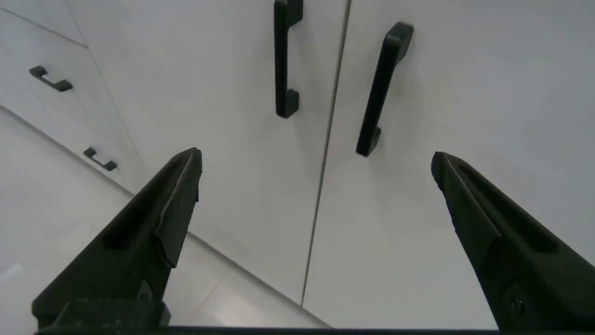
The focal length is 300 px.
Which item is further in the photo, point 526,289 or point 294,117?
point 294,117

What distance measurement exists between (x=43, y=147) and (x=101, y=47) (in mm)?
851

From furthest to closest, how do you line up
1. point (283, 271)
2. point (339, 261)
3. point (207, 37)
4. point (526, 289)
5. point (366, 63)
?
1. point (283, 271)
2. point (339, 261)
3. point (207, 37)
4. point (366, 63)
5. point (526, 289)

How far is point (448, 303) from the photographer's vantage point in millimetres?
346

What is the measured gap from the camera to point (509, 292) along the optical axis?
8.0cm

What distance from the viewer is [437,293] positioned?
345mm

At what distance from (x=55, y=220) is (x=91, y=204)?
0.09 metres

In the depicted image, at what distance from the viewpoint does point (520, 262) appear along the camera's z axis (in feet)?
0.25

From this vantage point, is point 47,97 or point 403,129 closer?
point 403,129

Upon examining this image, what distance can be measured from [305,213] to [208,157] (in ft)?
0.54

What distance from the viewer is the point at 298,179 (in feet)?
1.16

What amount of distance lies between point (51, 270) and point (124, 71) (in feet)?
2.09

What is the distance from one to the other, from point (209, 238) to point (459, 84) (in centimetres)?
59.3

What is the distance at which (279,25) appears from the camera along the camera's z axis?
21.6 cm

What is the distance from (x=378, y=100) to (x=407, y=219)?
0.14 m

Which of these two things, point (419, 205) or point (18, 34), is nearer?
point (419, 205)

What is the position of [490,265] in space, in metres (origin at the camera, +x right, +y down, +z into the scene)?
(0.057, 0.029, 0.089)

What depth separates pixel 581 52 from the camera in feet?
0.51

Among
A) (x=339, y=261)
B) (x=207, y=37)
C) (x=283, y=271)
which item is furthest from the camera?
(x=283, y=271)

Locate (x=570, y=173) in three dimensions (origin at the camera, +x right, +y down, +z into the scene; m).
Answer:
(0.175, 0.004, 0.193)

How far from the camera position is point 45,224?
32.98 inches

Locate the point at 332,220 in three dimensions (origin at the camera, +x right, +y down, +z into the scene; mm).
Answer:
(44, 63, 368)

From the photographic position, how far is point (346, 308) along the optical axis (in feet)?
1.64
